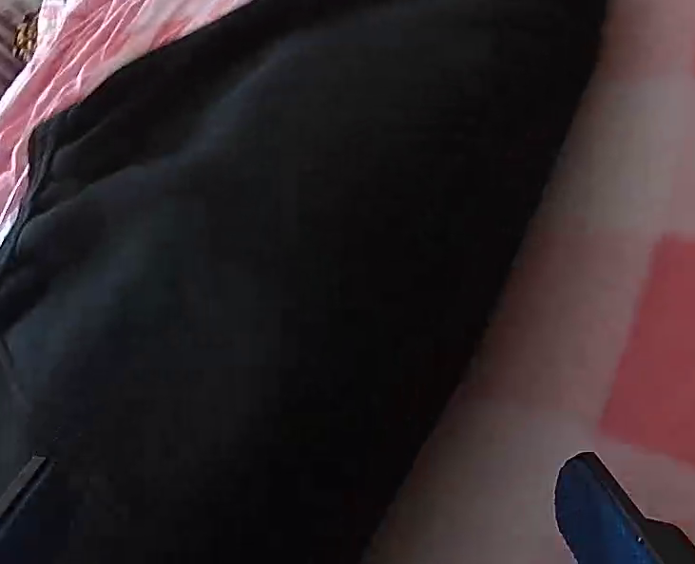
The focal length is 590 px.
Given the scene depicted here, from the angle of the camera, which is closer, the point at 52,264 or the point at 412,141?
the point at 412,141

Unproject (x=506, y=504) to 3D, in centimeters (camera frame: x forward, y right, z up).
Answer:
(13.0, 3.9, -5.3)

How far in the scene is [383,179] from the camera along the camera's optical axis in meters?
0.15

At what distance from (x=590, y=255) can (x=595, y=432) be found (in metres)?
0.05

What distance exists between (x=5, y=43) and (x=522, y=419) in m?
4.66

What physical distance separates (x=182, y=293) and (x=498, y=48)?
0.387 ft

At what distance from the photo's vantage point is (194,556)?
132 mm

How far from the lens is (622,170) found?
0.500 ft

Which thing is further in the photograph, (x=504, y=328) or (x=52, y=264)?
(x=52, y=264)

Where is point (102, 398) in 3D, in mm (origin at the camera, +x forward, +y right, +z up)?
(166, -74, -35)

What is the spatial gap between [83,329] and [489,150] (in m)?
0.14

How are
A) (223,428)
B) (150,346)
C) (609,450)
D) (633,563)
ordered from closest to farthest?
(633,563), (609,450), (223,428), (150,346)

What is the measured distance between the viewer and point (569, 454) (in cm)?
12.6

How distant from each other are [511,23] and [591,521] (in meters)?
0.14

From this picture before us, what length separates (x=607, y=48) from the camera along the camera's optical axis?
176 millimetres

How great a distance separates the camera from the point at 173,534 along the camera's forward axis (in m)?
0.14

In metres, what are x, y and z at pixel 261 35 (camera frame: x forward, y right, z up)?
(0.224, -0.034, 0.101)

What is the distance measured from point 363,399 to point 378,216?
0.05 metres

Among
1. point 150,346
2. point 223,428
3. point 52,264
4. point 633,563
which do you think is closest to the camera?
point 633,563

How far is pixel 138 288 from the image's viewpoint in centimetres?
17.9

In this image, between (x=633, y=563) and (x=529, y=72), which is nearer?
(x=633, y=563)

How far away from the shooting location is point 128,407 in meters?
0.16

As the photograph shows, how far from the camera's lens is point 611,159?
156mm
